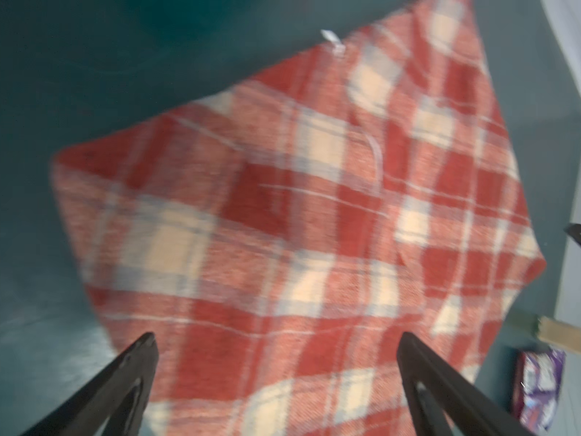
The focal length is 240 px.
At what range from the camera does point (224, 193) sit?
14.3 centimetres

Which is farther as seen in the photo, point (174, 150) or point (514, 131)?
point (514, 131)

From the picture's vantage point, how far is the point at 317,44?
0.169m

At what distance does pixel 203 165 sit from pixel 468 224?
276 mm

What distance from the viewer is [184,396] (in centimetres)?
13.8

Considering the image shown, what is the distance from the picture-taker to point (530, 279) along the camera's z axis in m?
0.405

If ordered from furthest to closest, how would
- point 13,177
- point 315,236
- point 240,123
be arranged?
point 315,236
point 240,123
point 13,177

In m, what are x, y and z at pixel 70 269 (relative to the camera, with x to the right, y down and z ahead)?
(-0.105, 0.023, 0.111)

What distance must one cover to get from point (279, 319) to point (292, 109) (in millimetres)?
131

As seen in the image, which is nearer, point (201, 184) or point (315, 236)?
point (201, 184)

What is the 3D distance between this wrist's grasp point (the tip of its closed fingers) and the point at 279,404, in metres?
0.109

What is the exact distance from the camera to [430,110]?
0.739ft

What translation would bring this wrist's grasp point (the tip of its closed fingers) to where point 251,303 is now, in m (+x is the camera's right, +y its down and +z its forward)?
(-0.020, 0.002, 0.059)

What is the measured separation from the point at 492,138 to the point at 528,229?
172mm

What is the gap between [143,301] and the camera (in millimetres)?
126

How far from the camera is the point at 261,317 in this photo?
158mm

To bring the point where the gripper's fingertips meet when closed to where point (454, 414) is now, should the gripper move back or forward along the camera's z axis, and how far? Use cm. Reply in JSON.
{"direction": "back", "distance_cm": 2.5}

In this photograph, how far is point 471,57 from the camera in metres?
0.259

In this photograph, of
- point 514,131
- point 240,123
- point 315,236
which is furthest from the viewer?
point 514,131

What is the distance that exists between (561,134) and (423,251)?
1.451ft

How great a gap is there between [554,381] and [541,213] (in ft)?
0.877

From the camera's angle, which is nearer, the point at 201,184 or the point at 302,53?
the point at 201,184

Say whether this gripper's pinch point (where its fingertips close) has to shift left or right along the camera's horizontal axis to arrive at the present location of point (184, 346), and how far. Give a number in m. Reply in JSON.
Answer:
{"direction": "left", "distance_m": 0.054}

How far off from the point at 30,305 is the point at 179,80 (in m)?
0.124

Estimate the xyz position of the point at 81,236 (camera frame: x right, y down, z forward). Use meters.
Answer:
(-0.101, 0.008, 0.113)

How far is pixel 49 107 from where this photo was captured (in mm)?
104

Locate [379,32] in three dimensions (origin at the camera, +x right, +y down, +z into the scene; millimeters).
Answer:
(68, -134, 189)
